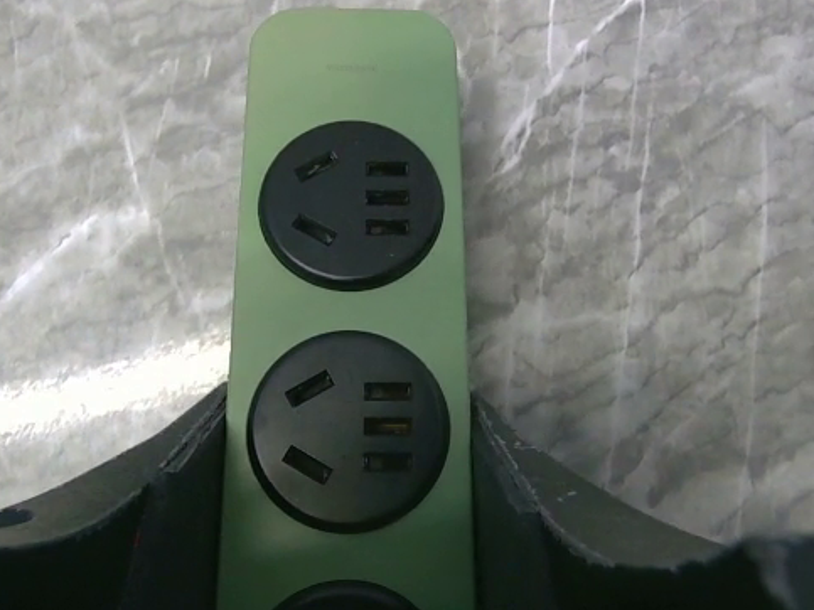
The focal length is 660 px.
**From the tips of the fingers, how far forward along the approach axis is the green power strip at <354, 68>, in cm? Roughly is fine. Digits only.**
5

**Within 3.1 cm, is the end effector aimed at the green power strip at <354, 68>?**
No

